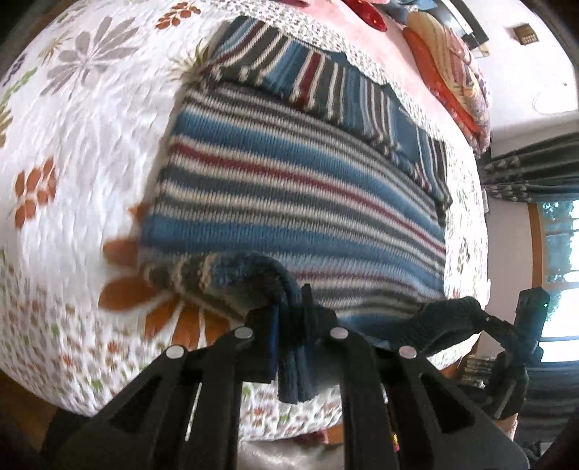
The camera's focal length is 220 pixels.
the surface at (476, 246) distance to camera (cm)	57
the surface at (312, 201) distance to camera (cm)	23
the surface at (175, 334) distance to camera (cm)	16
the surface at (260, 239) distance to camera (cm)	20
the surface at (253, 110) distance to camera (cm)	21
the surface at (170, 208) distance to camera (cm)	16
